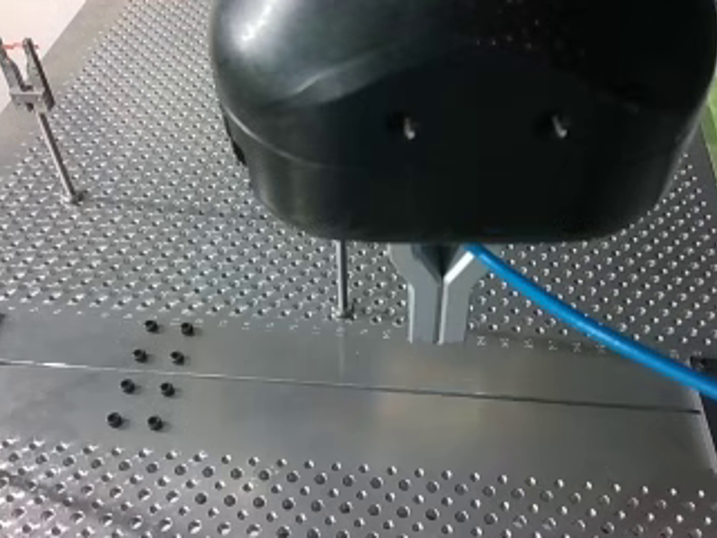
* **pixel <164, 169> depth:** 72 cm
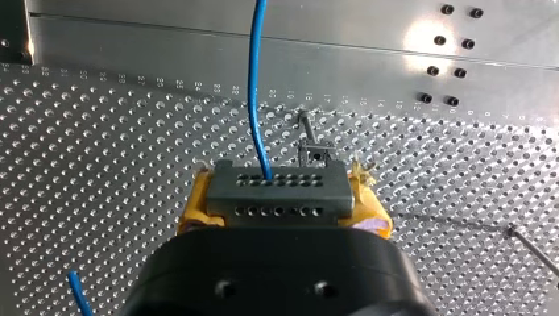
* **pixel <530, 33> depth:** 41 cm
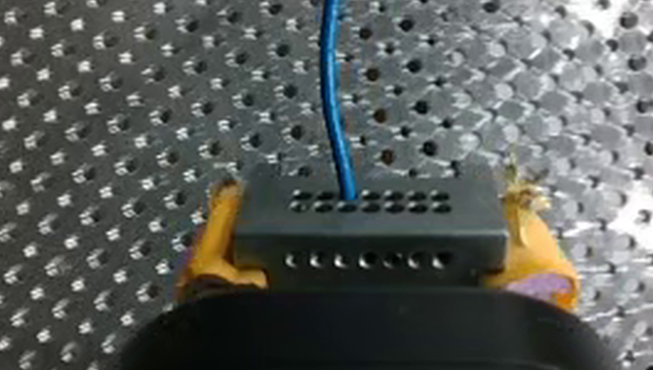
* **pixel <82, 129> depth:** 36 cm
